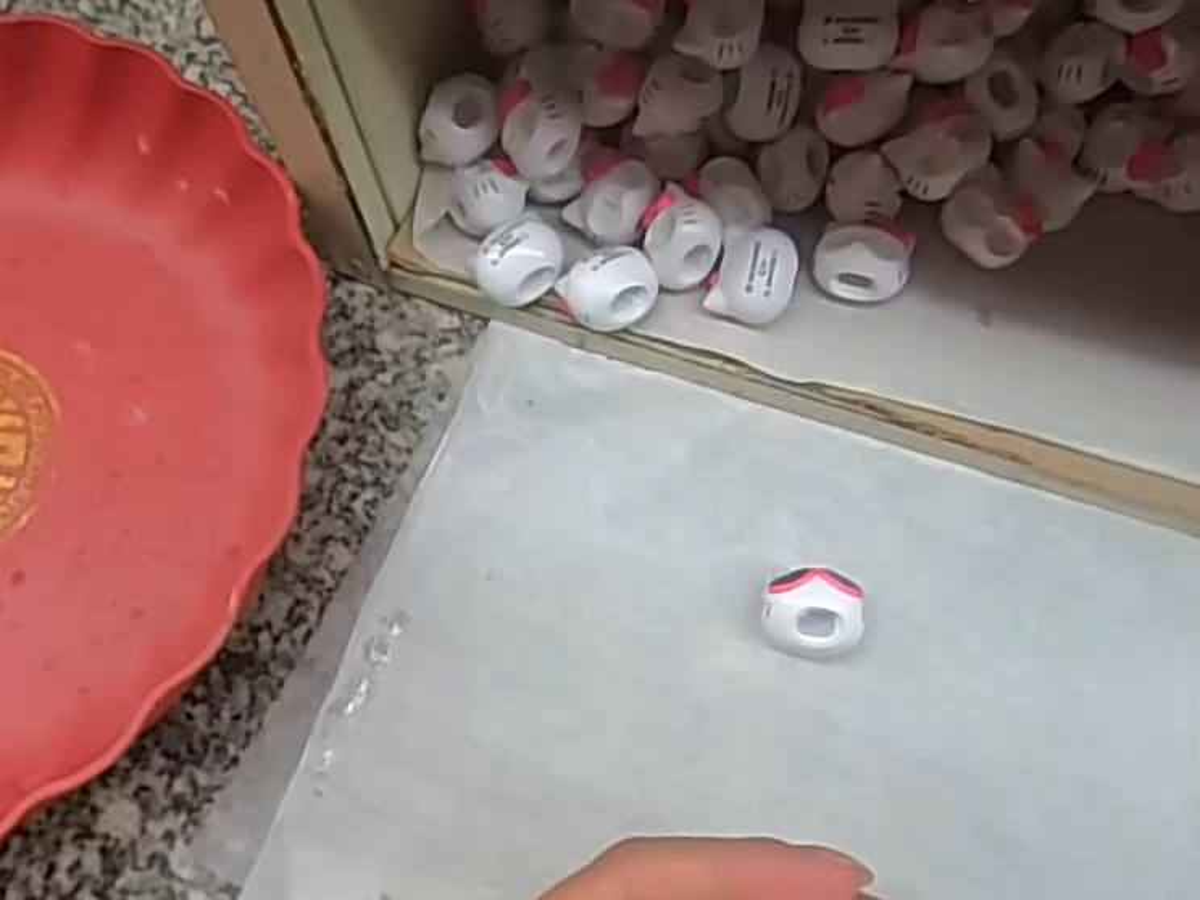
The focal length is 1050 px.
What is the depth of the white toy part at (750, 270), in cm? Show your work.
Edge pixels: (771, 227), (741, 323)
True size ~ 2.8 cm
Size in pixels = sqrt((771 - 741)**2 + (323 - 227)**2) = 101 px
Distance from the camera = focal length * true size / size in pixels = 1050 * 2.8 / 101 = 29.1 cm
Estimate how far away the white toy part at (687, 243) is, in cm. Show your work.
Edge pixels: (676, 184), (676, 291)
True size ~ 2.9 cm
Size in pixels = 291 - 184 = 107 px
Distance from the camera = focal length * true size / size in pixels = 1050 * 2.9 / 107 = 28.5 cm
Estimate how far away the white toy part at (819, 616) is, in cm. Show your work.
Edge pixels: (760, 611), (864, 611)
True size ~ 2.6 cm
Size in pixels = 864 - 760 = 104 px
Distance from the camera = focal length * true size / size in pixels = 1050 * 2.6 / 104 = 26.2 cm
